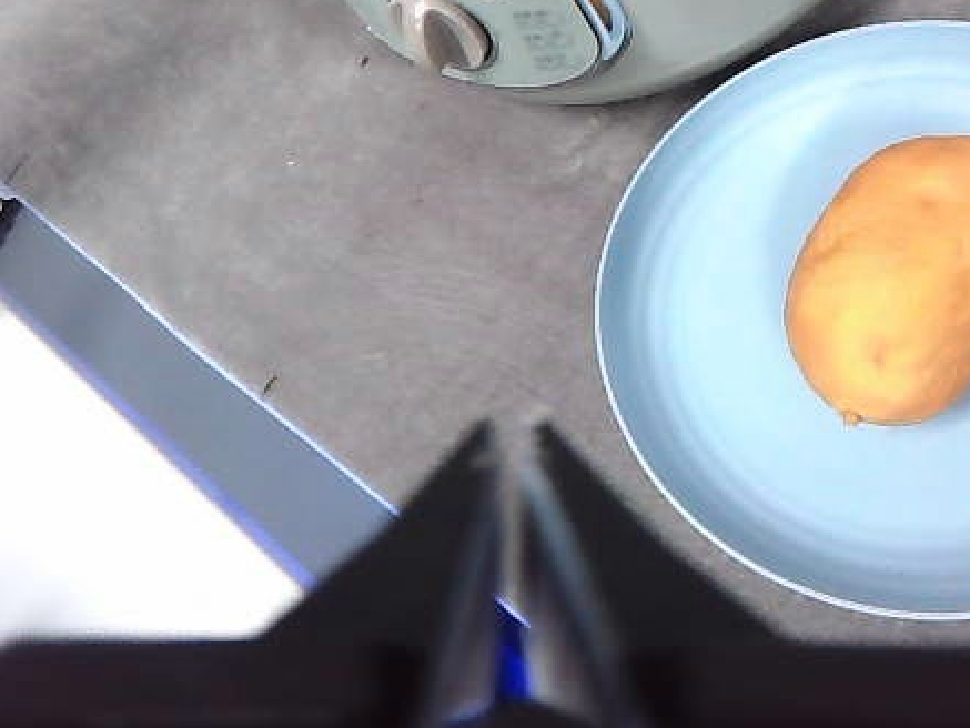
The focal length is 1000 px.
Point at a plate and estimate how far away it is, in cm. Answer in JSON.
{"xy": [718, 391], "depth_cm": 35.1}
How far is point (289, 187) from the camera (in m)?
0.465
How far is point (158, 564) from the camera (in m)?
0.406
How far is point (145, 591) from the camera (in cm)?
40.4
